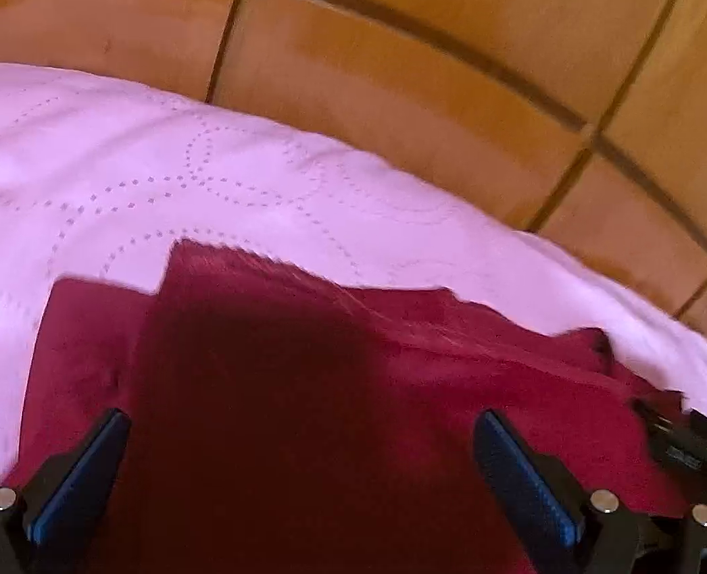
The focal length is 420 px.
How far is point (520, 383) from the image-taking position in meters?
0.187

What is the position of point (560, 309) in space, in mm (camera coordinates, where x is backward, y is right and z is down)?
(-329, 180, 18)

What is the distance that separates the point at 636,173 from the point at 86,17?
24.72 inches

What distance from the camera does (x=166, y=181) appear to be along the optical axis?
0.232 metres

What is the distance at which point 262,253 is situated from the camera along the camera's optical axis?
222 millimetres

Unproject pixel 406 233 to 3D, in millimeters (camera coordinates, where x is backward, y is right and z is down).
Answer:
(-300, 39, -38)

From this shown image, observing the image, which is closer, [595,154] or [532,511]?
[532,511]

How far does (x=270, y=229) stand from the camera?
9.42 inches

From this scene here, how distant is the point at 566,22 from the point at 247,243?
1.199 feet

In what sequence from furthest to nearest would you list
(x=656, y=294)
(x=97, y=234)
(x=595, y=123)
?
(x=656, y=294)
(x=595, y=123)
(x=97, y=234)

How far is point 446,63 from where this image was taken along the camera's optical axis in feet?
1.135

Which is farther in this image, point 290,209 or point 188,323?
point 290,209

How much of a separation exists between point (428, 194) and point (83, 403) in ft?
1.054

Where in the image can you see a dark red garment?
(274, 387)

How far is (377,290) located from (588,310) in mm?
245

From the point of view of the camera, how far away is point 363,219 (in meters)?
0.289

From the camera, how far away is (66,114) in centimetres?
23.8

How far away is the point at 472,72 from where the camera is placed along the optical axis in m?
0.350
